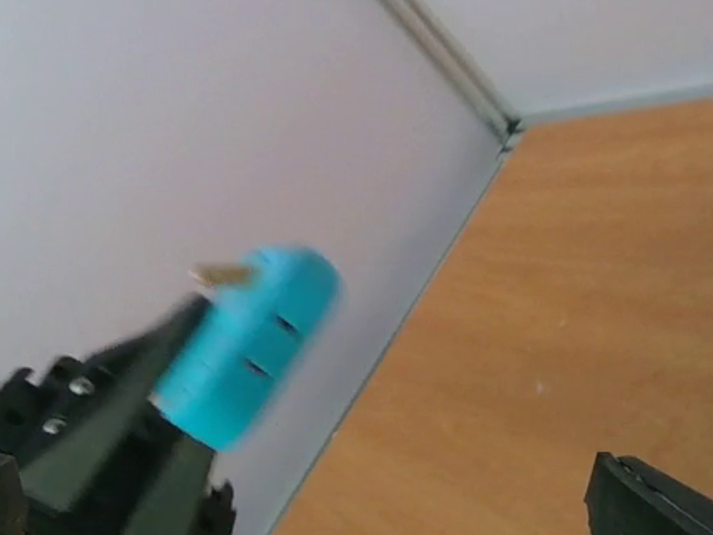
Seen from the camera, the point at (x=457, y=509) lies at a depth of 0.510 metres.
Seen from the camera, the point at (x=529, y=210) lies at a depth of 0.686 metres.
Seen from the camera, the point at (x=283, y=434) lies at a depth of 0.728 metres.
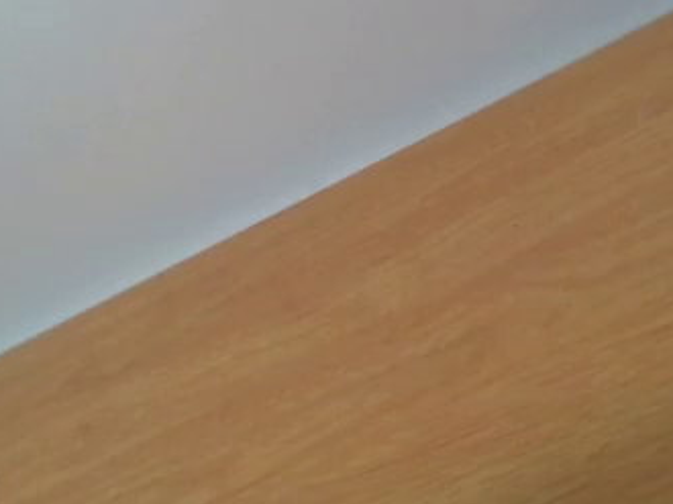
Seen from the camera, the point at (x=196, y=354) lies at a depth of 0.404 metres.
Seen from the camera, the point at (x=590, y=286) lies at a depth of 0.314 metres.
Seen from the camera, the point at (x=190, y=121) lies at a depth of 0.474 metres.
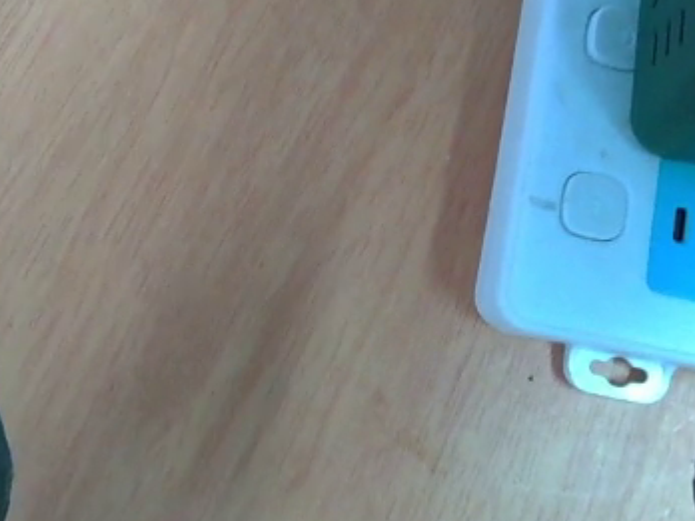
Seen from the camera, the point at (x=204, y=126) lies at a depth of 0.205 metres.
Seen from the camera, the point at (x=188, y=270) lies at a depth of 0.203 metres.
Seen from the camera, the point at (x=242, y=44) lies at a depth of 0.207 metres.
